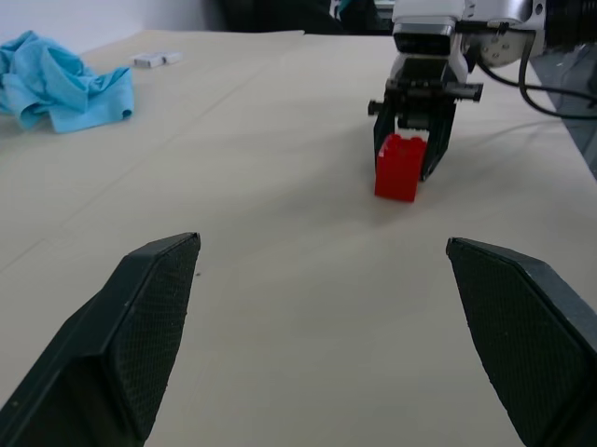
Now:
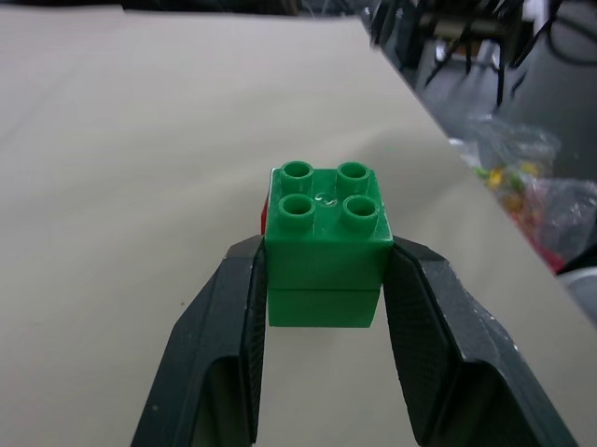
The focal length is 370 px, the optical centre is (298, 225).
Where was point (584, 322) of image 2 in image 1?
out of view
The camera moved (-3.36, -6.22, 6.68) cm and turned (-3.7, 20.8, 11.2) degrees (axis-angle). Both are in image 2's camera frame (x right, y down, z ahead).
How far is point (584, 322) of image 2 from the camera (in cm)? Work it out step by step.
Match in image 1: out of view, so can't triangulate
Estimated depth ≈ 21.1 cm
